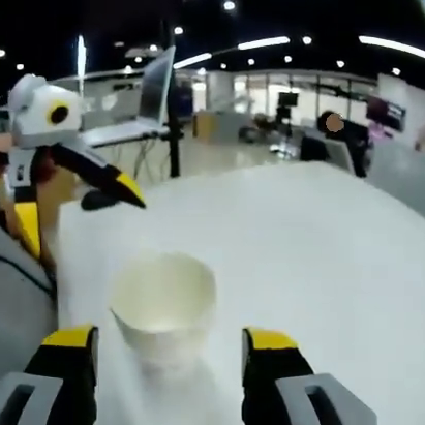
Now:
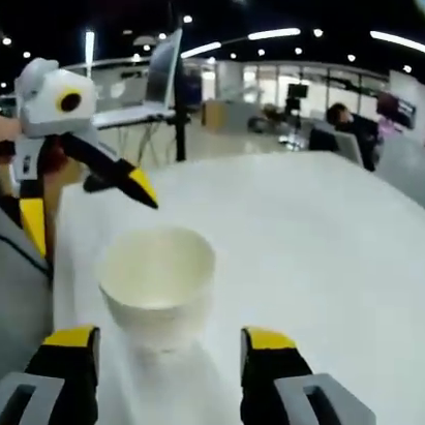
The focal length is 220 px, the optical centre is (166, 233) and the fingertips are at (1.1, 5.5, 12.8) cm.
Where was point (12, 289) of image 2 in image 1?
[17, 308]
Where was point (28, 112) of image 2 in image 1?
[20, 124]
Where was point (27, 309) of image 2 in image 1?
[32, 327]
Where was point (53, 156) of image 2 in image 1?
[44, 168]
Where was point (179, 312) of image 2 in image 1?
[184, 335]
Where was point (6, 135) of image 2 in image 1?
out of view
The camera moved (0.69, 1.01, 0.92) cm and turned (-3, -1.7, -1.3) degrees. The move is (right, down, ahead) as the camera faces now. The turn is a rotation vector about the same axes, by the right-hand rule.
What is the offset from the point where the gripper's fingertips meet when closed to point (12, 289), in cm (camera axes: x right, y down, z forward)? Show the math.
Same point in image 1: (17, 308)
Lens distortion: significant, but it mostly cancels in the depth
Without the rotation = (17, 308) rotated by (3, 1.7, 1.3) degrees = (27, 291)
Disparity in x = 27 - 12 = 15 px
Pixels from centre = 27 - 166 = -139 px
Depth = (focal length × move right - pixels from centre × move ahead) / disparity = (220 × 0.69 - (-139) × 0.92) / 15 = (151.8 - (-127.88)) / 15 = 279.68 / 15 = 18.6 cm
Right of the camera ≈ -16.3 cm
Down from the camera ≈ 6.0 cm
From the fingertips = (right, down, depth) - fingertips = (-16.3, 6.0, 18.6) - (1.1, 5.5, 12.8) = (-17.4, 0.5, 5.8) cm
Would closing now pinch that exact spot? no
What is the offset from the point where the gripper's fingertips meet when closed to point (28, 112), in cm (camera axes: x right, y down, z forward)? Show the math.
Same point in image 1: (20, 124)
Lens distortion: too large to triangulate
Depth by eye ≈ 15.7 cm
Right of the camera ≈ -13.3 cm
Down from the camera ≈ -11.7 cm
From the fingertips = (right, down, depth) - fingertips = (-13.3, -11.7, 15.7) - (1.1, 5.5, 12.8) = (-14.4, -17.2, 2.9) cm
Would closing now pinch that exact spot? no
